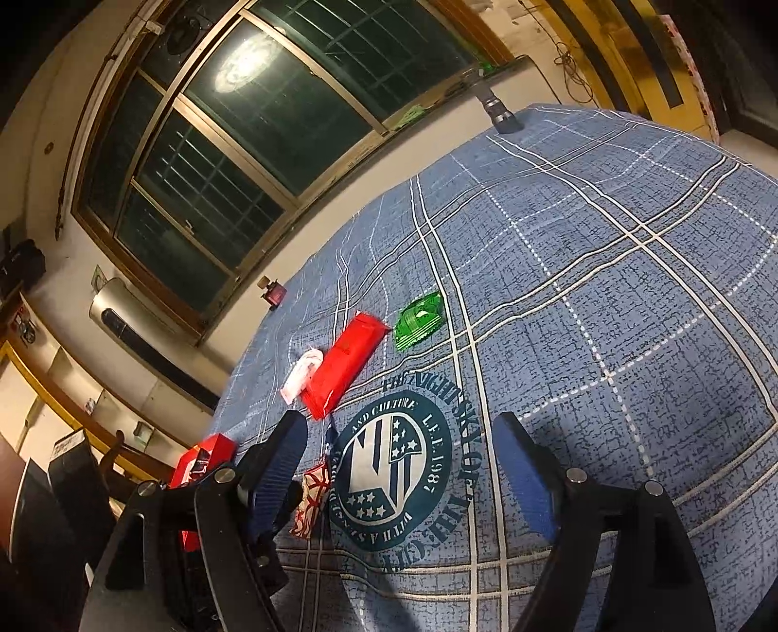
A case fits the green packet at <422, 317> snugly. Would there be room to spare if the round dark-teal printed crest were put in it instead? No
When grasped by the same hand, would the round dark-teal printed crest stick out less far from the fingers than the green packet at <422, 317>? No
